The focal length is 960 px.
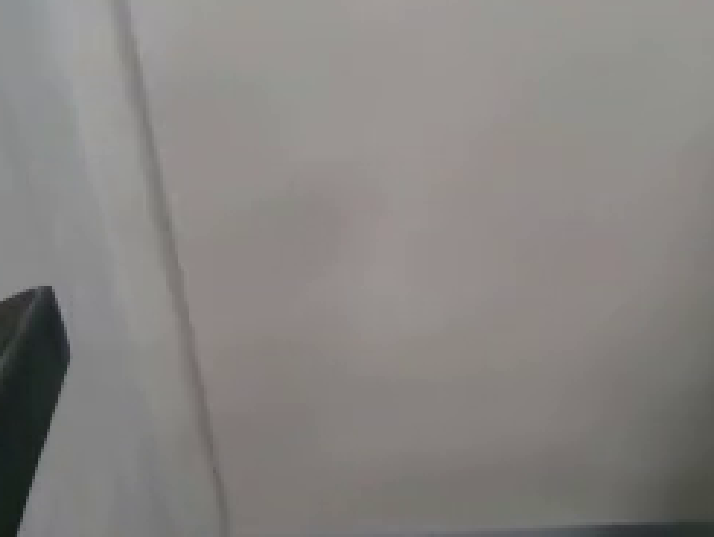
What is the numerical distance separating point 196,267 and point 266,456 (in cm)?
18.0

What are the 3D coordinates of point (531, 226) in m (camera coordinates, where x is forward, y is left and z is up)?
(0.541, -0.099, 0.023)

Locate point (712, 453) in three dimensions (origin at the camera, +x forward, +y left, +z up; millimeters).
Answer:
(666, -252, -131)

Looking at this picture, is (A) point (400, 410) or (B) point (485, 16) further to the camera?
(A) point (400, 410)

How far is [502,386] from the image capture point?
627mm

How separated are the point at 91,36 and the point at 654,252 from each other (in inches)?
12.83

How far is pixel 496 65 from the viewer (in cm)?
47.6

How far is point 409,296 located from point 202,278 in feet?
0.404

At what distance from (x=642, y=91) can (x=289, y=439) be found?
33.3cm

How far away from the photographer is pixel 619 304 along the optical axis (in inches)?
22.77

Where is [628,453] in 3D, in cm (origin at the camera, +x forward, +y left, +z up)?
(66.7, -19.3, -13.2)

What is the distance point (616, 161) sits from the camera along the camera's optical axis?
0.511 meters

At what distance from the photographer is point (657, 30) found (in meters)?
0.462

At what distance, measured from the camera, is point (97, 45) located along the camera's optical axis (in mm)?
471

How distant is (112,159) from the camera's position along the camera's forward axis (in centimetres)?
51.0

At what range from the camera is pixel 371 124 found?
19.56 inches

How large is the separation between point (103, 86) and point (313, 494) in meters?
0.353

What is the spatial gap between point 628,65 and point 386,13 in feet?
0.399

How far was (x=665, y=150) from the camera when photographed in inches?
19.93
